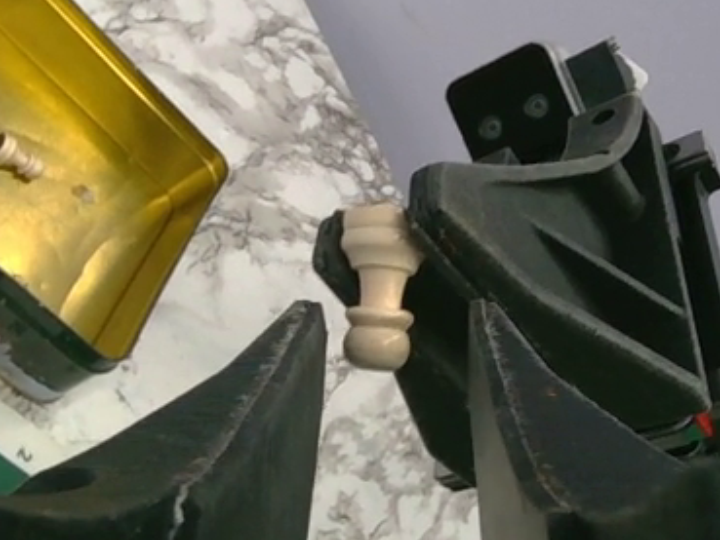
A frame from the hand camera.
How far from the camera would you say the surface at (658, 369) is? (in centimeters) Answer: approx. 16.6 cm
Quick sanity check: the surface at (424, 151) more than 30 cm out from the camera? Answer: yes
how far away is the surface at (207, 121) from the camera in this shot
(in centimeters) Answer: approx. 60.4 cm
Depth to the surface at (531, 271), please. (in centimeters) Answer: approx. 16.4 cm
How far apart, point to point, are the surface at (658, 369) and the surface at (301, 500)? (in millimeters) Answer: approx. 85 mm
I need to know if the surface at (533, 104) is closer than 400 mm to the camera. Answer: yes
